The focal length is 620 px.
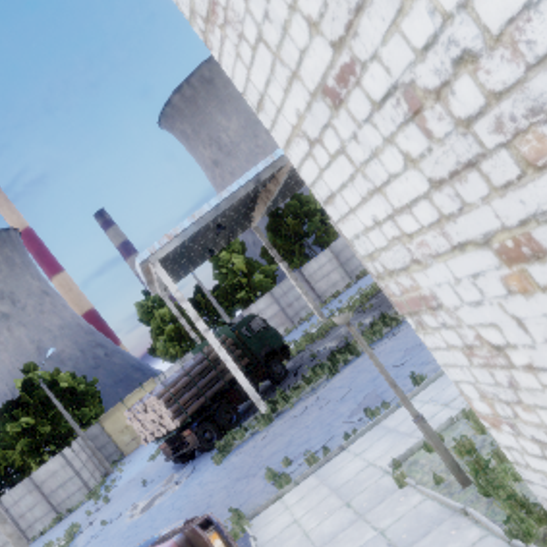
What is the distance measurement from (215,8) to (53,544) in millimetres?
31106

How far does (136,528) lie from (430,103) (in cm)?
2100

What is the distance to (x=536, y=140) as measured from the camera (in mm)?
3940

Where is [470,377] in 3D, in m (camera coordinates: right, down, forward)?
(2.09, 1.19, 6.92)

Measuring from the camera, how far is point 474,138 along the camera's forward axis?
14.5ft

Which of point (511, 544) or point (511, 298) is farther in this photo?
point (511, 544)

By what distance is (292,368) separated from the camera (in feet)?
106

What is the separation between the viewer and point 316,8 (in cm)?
508

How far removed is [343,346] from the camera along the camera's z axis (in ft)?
92.9

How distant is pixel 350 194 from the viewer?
663cm

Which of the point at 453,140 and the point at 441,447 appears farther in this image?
the point at 441,447

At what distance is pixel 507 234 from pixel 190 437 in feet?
75.2

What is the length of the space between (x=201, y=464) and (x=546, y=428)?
20.4 metres

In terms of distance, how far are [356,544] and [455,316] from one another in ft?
18.2

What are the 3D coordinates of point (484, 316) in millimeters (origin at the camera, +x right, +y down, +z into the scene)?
(1824, 441, 5787)

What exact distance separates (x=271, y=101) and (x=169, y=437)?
2213 cm

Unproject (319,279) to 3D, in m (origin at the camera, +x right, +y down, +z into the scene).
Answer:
(3.53, 0.97, 52.83)

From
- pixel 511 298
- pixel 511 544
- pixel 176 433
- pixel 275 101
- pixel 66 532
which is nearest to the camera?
pixel 511 298

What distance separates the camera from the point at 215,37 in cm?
713

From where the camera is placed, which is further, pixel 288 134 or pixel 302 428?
pixel 302 428

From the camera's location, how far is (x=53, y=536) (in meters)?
34.0

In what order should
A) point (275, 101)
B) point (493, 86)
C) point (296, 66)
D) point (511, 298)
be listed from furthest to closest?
point (275, 101)
point (296, 66)
point (511, 298)
point (493, 86)

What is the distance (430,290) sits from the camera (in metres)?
6.43
